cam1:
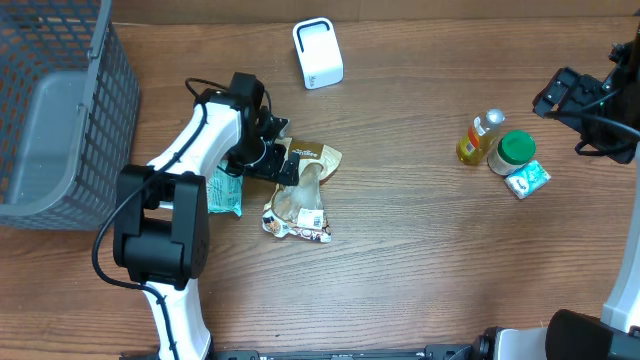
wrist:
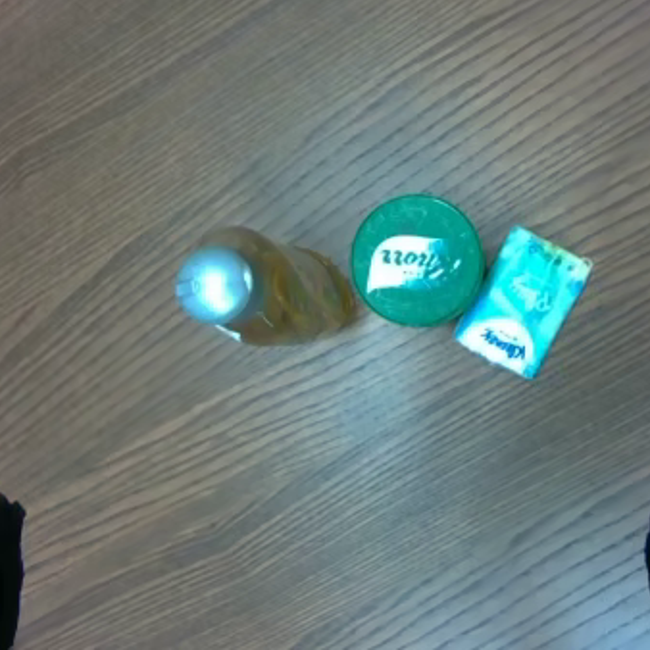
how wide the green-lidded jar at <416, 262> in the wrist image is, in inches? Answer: approximately 2.5 inches
